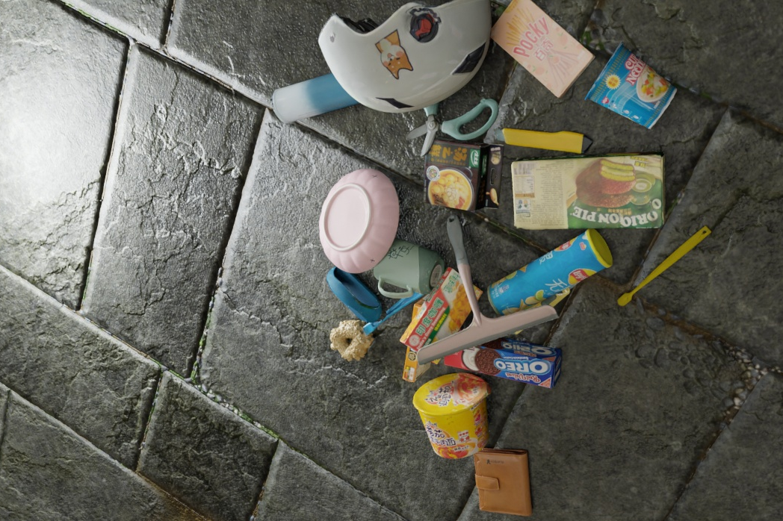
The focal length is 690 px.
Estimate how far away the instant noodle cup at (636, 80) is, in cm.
102.9
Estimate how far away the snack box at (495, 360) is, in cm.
123.5
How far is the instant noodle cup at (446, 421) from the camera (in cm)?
126.3
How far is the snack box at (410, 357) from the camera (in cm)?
127.0
